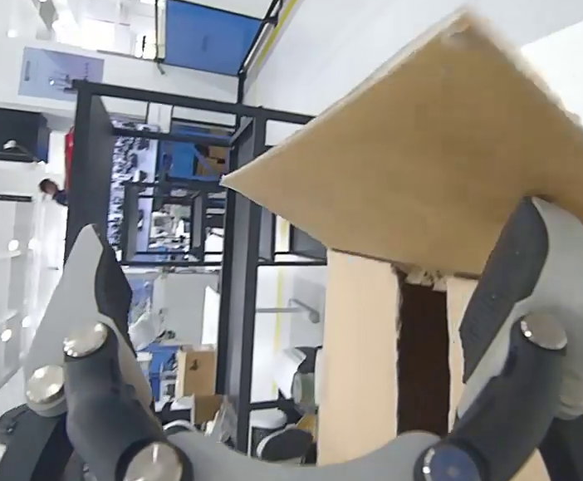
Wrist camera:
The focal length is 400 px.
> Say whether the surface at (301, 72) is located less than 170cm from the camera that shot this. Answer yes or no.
No
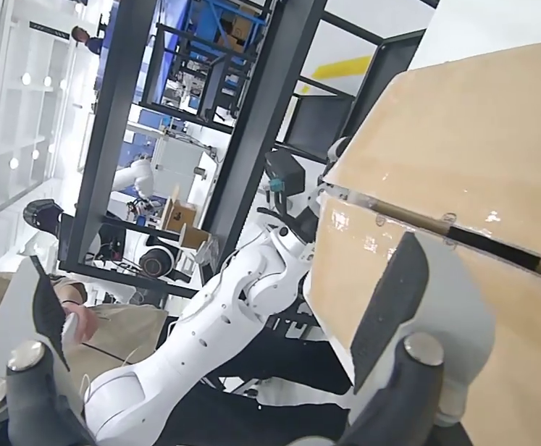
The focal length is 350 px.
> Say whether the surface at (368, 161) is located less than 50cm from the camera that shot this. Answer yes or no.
Yes
